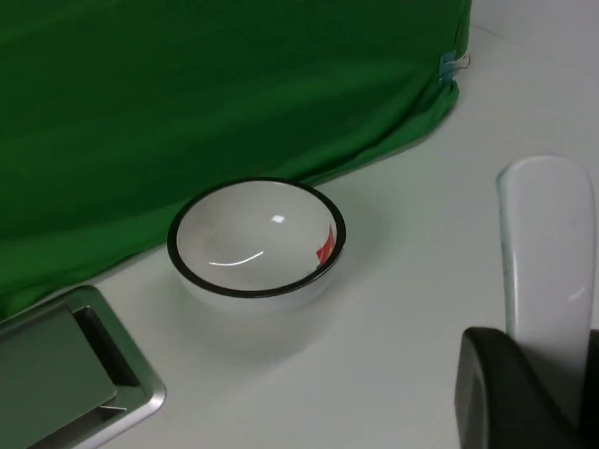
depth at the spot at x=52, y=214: 14.6 in
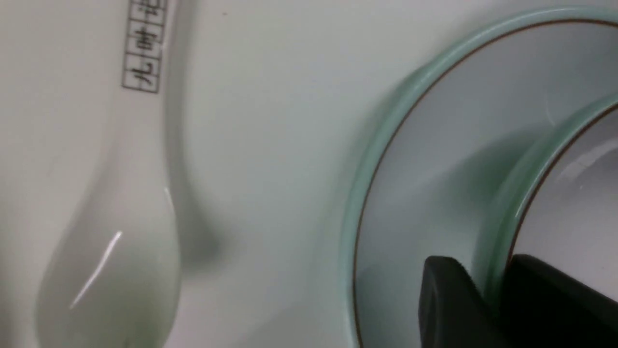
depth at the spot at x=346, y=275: 5.6 in
